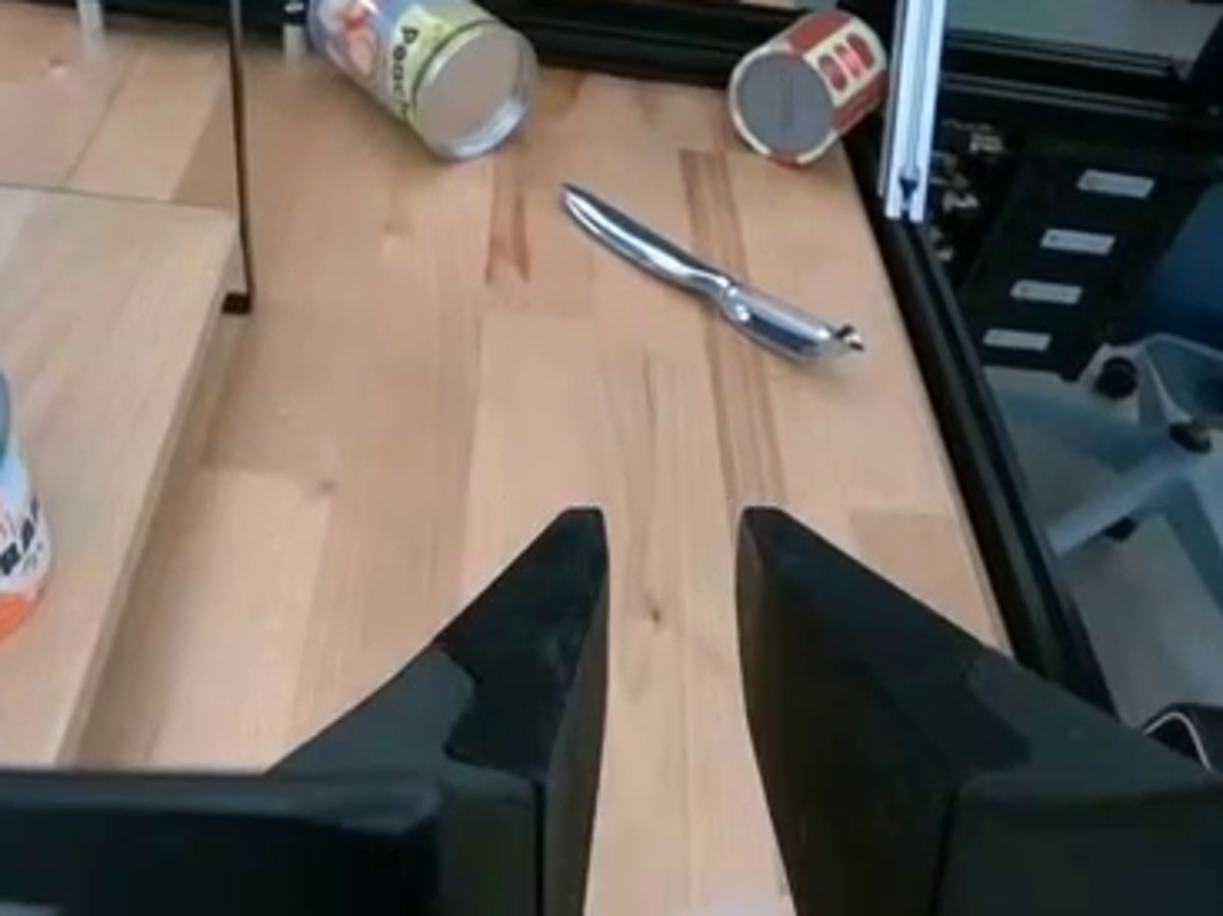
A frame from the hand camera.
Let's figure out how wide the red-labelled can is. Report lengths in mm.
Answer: Best guess: 59 mm.
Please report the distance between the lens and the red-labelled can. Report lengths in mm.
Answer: I'd estimate 535 mm.
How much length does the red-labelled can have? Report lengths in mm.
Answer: It comes to about 83 mm.
